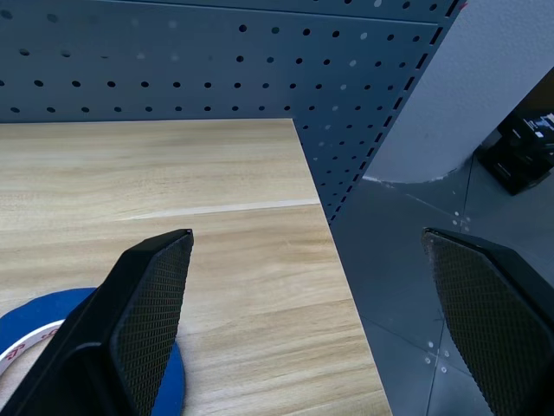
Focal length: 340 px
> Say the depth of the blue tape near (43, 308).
approx. 0.172 m
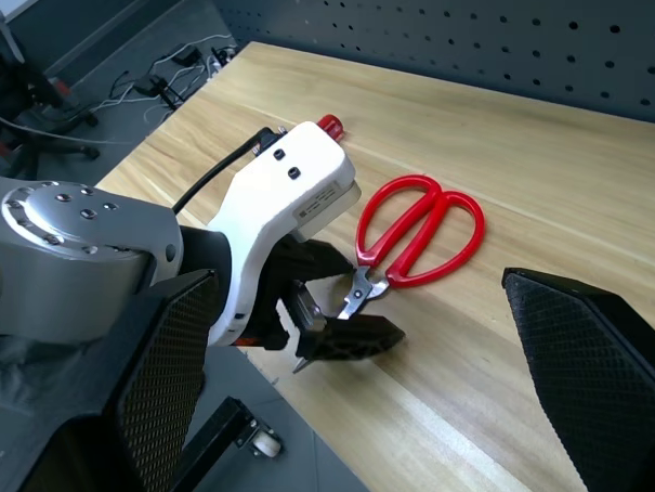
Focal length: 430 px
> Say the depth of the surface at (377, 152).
approx. 0.358 m
